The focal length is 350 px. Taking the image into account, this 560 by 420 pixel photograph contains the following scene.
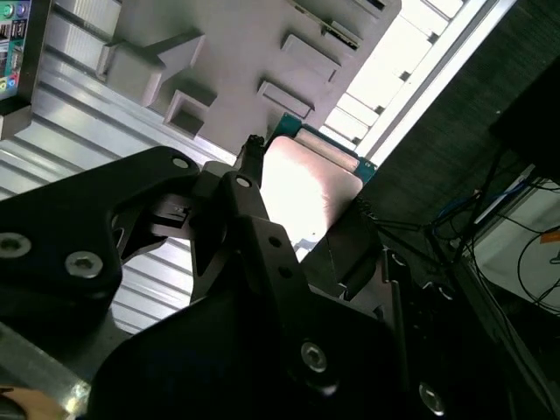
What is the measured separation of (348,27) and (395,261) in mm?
269

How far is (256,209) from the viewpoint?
9.9 cm

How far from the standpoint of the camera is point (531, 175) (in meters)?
1.007

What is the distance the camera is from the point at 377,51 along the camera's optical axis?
0.329 m

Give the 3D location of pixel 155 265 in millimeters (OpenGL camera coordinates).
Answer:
(-173, -80, -487)

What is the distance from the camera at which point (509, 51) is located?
106.2 cm

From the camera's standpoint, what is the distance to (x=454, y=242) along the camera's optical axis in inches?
54.25

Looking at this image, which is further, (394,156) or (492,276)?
(492,276)

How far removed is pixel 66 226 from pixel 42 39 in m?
0.346

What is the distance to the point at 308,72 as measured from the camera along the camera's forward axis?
1.093ft

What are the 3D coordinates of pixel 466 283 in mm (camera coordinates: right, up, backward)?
(586, -233, -1073)

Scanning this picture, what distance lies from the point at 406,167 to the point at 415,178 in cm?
6.0

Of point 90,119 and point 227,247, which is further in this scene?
point 90,119

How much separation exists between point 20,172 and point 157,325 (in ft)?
1.515

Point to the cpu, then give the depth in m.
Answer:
(308, 179), 0.141 m

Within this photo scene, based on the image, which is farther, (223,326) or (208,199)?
(208,199)

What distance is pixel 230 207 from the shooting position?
0.096m

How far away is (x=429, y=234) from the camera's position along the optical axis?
1261 mm
